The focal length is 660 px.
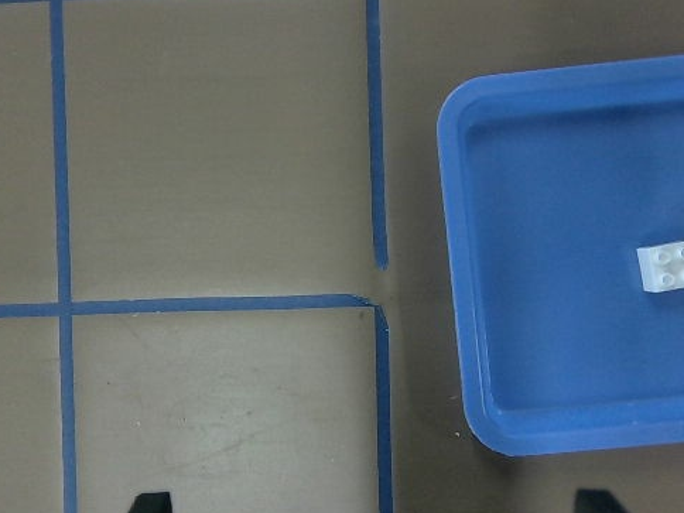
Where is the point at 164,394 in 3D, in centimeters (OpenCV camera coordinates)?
(-13.5, 10.6, 49.6)

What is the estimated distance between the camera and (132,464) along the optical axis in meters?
0.496

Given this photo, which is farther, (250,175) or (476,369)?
(250,175)

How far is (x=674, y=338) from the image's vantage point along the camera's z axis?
0.488 metres

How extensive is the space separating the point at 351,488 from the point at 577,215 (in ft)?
0.868

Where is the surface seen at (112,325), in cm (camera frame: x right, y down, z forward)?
(-17.6, 5.3, 49.7)

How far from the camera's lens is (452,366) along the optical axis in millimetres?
492

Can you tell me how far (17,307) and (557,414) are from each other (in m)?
0.416

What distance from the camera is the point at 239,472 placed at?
19.49 inches

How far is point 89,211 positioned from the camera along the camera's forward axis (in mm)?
498

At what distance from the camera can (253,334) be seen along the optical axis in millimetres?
495

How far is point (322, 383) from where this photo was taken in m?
0.494

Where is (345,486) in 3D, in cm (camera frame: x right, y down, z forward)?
(0.3, 17.4, 49.4)

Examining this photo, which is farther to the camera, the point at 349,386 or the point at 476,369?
the point at 349,386

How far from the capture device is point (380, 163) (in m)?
0.494

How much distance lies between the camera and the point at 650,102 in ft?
1.596

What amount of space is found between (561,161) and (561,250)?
0.066 m

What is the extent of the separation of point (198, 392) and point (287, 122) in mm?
216

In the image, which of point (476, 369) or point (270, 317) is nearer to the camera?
point (476, 369)

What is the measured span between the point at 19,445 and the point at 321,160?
320mm

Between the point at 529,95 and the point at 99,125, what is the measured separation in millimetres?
319
